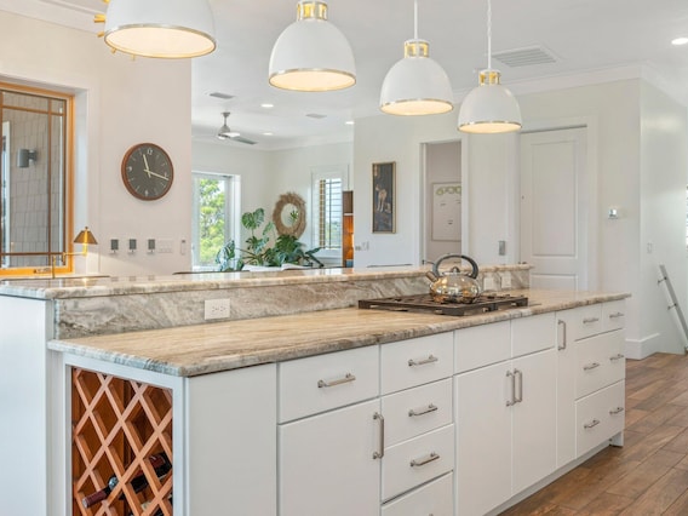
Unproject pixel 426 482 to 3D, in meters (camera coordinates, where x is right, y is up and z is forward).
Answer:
(0.30, -0.81, 2.30)

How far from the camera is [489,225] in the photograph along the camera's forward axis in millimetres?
7023

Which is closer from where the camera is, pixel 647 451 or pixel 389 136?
pixel 647 451

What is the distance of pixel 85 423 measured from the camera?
195 centimetres

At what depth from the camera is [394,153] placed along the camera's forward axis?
7.84 metres

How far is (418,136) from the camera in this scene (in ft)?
24.9

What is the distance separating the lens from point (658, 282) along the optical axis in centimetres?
674

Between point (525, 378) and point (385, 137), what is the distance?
5463 millimetres

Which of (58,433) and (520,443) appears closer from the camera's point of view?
(58,433)

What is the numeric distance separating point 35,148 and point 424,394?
357 centimetres

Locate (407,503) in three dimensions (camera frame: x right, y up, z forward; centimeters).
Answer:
(22, -85, 221)

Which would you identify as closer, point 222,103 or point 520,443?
point 520,443

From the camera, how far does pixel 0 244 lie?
4286mm

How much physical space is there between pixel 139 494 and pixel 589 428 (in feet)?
7.80

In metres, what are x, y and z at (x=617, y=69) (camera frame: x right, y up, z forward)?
(2.63, 1.81, 6.16)

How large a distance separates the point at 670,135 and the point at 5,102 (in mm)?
6464

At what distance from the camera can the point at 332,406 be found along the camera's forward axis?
6.31ft

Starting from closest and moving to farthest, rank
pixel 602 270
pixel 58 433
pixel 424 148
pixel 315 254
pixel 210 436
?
pixel 210 436, pixel 58 433, pixel 602 270, pixel 424 148, pixel 315 254

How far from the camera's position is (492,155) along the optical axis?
6.94 m

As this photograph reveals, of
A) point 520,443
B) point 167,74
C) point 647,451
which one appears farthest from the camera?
point 167,74

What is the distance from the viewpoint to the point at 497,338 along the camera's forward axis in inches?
106

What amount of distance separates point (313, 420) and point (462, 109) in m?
2.03

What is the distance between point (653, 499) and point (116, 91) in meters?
4.32
